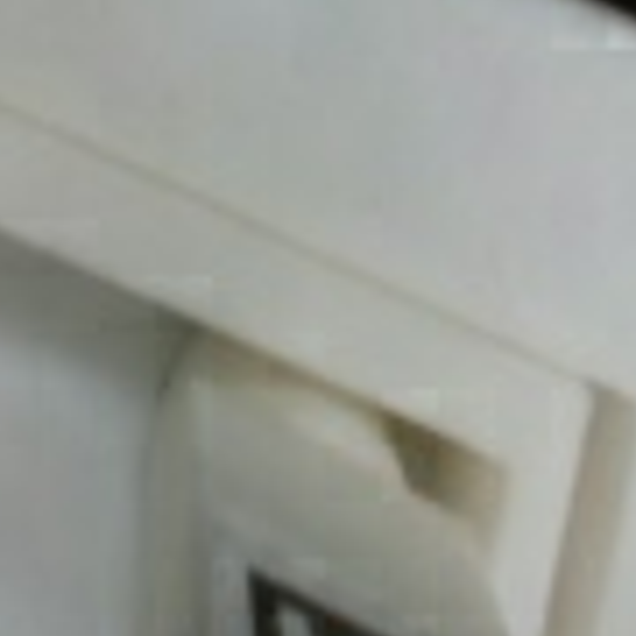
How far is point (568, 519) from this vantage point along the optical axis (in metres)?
0.121

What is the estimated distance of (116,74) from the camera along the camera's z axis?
0.357ft

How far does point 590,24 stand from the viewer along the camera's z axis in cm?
11.3

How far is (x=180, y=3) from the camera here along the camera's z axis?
0.108m

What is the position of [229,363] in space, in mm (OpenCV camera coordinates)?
(-10, 3, 122)

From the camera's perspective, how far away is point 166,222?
112 mm

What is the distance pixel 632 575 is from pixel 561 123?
0.095 feet

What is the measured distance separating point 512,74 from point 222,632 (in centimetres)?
4.7

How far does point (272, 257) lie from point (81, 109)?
0.069 feet

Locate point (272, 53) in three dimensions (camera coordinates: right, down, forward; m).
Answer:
(-0.005, -0.015, 0.110)

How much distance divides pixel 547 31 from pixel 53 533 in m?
0.073

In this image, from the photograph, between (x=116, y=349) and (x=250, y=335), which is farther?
(x=116, y=349)

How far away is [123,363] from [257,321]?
0.034 meters

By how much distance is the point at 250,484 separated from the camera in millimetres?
106

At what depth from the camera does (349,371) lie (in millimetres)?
116

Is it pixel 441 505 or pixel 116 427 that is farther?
pixel 116 427

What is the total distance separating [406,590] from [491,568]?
0.021 meters

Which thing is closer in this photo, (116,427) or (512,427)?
(512,427)

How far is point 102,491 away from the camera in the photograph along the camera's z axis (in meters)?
0.145

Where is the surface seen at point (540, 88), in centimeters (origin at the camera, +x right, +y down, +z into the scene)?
(2.2, -1.3, 11.4)

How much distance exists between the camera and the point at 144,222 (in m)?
0.111
